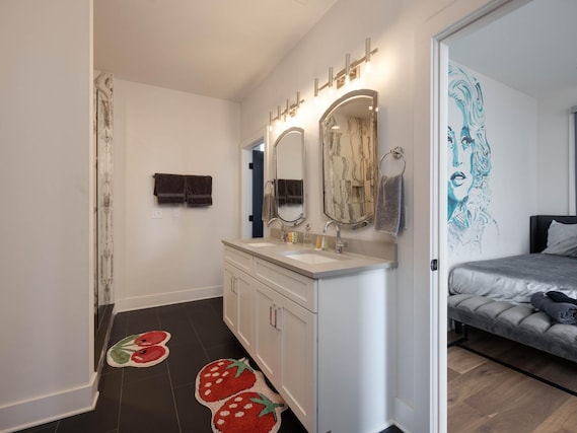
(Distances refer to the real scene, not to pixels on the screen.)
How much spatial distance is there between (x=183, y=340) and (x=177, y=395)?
780mm

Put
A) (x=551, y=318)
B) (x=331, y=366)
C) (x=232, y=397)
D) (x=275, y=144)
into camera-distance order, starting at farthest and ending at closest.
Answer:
(x=275, y=144)
(x=551, y=318)
(x=232, y=397)
(x=331, y=366)

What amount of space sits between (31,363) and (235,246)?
1397mm

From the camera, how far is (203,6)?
1.99m

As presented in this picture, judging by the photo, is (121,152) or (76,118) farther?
(121,152)

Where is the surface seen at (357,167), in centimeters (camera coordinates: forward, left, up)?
(185, -46, 33)

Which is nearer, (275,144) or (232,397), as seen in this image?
(232,397)

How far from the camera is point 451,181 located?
2.77 metres

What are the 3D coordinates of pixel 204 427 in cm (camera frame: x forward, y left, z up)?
(141, 45, -113)

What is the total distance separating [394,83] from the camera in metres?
1.54

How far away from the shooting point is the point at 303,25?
222cm

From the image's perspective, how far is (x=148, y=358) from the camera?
6.79 feet

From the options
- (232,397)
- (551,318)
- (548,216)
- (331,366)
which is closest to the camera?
(331,366)

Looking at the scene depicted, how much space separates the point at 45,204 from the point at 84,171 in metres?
0.27

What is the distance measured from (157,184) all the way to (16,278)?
195 cm

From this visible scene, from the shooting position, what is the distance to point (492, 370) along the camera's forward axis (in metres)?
2.06

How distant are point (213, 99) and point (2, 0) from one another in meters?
2.38

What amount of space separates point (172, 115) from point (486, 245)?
13.4 feet

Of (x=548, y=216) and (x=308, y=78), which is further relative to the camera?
(x=548, y=216)

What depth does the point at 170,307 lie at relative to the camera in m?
3.22

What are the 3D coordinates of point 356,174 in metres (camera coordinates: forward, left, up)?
(1.86, -0.46, 0.28)

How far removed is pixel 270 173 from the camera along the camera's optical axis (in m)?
2.97

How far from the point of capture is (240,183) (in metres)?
3.71
